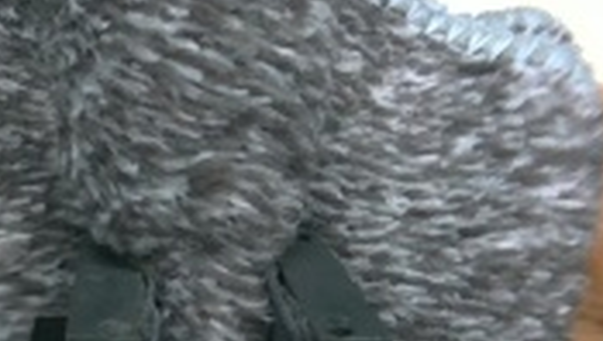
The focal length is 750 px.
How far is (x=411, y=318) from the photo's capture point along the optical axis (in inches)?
4.01

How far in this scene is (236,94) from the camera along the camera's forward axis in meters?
0.09

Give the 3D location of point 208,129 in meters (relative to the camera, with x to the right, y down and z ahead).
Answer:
(-0.011, -0.005, 0.086)

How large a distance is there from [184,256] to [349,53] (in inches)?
1.55

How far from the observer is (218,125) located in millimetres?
87

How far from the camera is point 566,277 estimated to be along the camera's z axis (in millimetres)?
109

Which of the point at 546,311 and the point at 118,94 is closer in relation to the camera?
the point at 118,94

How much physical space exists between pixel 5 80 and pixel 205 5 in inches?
1.04

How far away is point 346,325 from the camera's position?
79 mm

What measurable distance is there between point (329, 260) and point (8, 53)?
4.6 cm

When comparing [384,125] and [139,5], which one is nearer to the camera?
[139,5]

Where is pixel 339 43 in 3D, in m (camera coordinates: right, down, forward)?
(0.004, -0.017, 0.105)

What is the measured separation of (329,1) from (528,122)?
3.7 centimetres

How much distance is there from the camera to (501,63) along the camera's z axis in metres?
0.12

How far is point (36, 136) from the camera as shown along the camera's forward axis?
89 mm

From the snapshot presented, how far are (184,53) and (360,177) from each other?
0.111ft

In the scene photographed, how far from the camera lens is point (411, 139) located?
11.2cm

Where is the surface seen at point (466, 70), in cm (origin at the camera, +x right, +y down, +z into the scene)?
(2.3, -1.4, 11.9)

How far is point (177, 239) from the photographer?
0.09 m

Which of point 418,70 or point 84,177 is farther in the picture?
point 418,70
